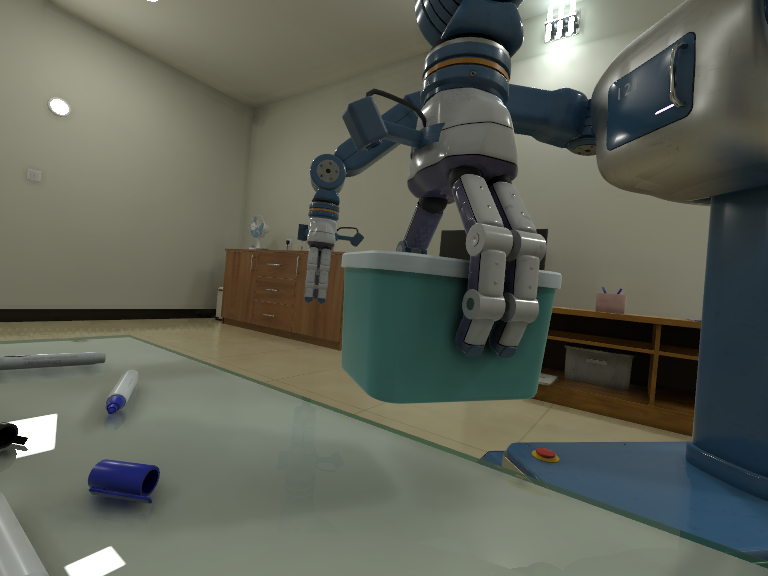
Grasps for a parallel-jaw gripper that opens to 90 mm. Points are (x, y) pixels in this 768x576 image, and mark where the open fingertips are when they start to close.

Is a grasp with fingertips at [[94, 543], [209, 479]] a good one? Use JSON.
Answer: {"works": false, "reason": "slips"}

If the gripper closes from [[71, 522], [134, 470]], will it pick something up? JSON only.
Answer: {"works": true}

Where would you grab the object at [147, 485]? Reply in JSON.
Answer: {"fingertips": [[72, 491], [168, 506]]}

